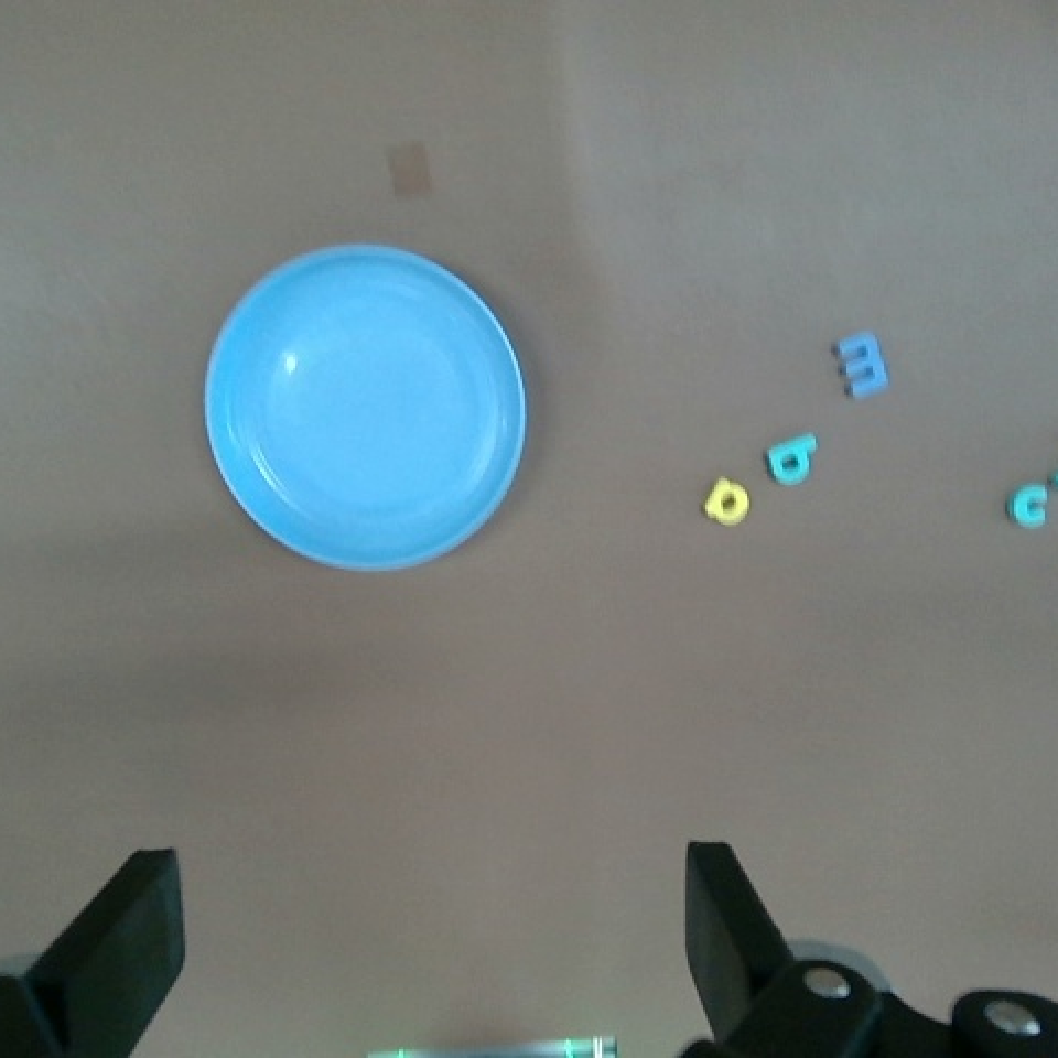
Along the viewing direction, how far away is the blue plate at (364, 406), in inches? 21.6in
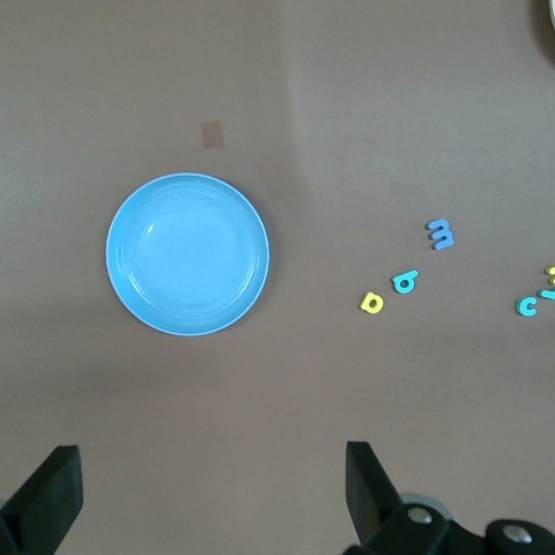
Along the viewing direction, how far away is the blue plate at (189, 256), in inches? 22.2in
